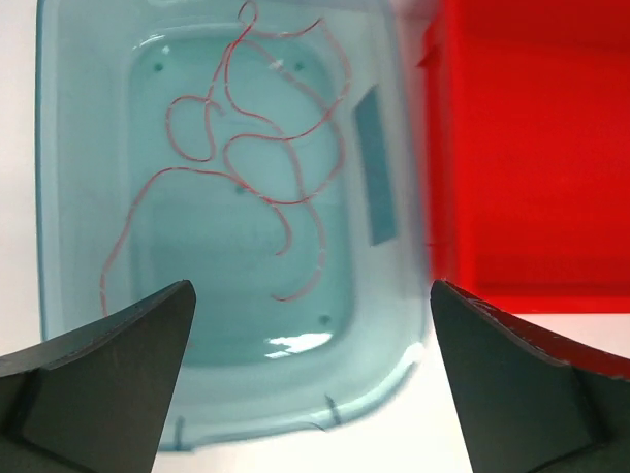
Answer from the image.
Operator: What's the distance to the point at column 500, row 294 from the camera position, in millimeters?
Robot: about 298 mm
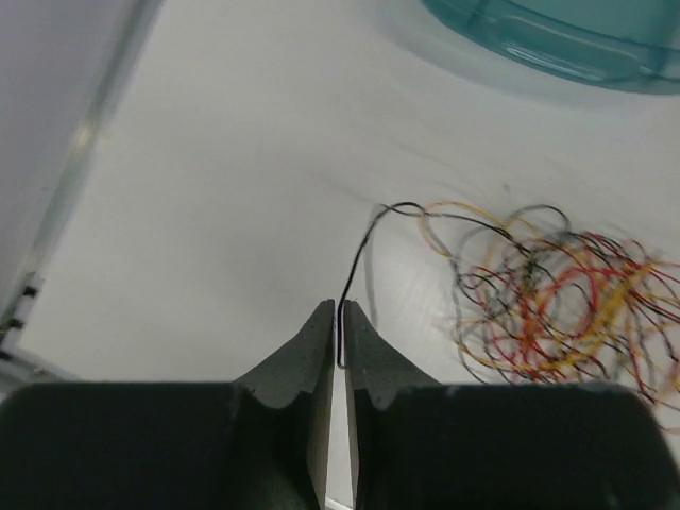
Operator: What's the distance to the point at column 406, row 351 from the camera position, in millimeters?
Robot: about 308 mm
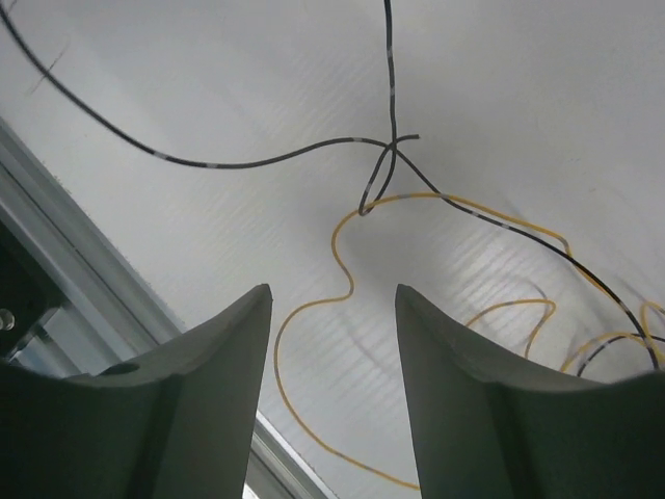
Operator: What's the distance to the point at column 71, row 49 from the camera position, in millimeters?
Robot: about 224 mm
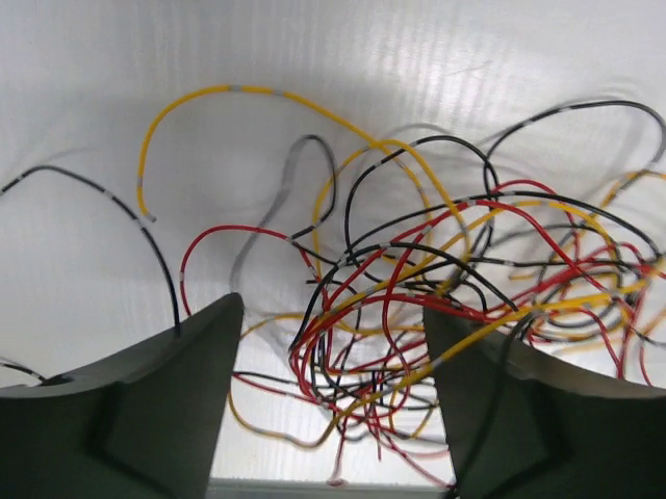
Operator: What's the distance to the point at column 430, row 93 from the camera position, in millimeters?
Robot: about 132 mm
